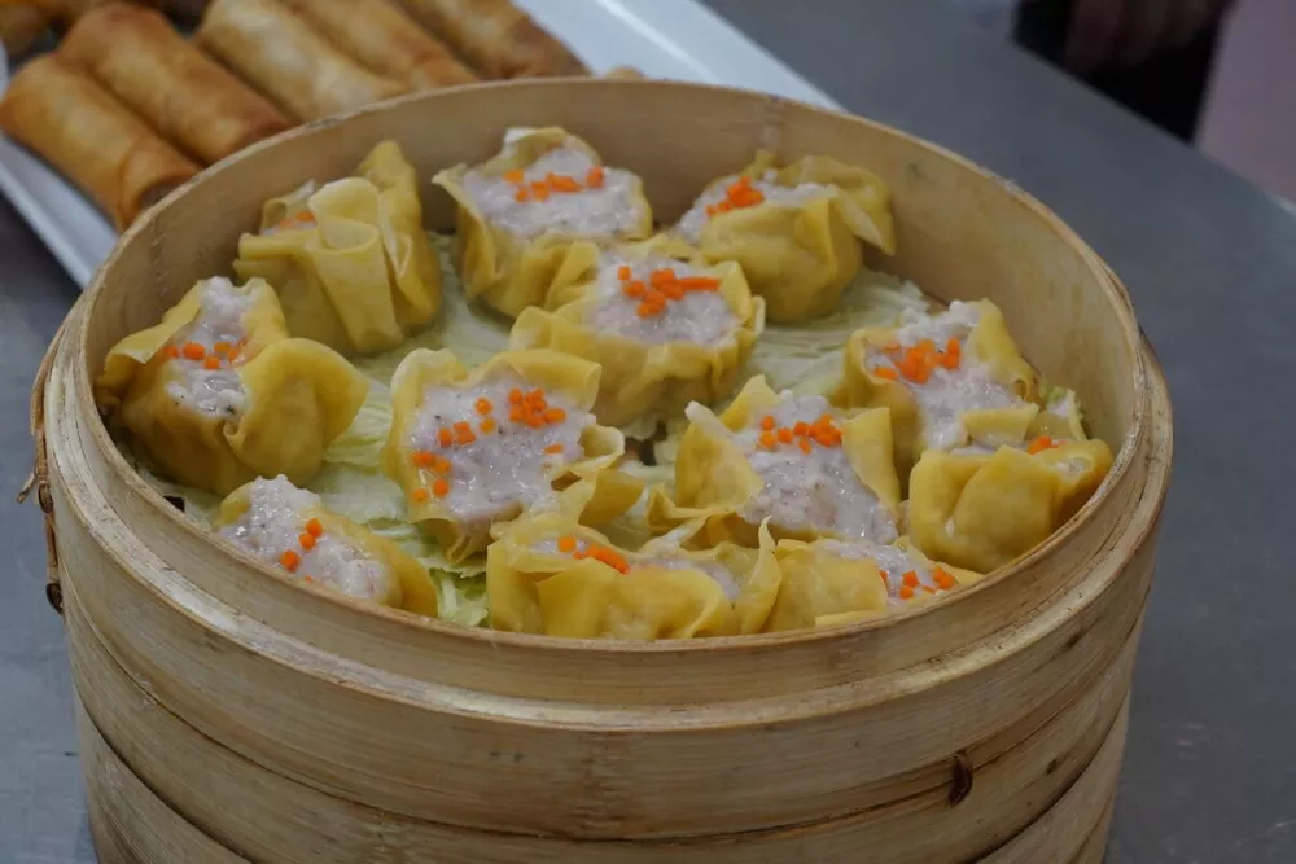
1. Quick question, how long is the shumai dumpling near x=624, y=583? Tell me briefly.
Looks like 0.059 m.
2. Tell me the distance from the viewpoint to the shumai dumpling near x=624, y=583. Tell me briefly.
Depth: 0.434 m.
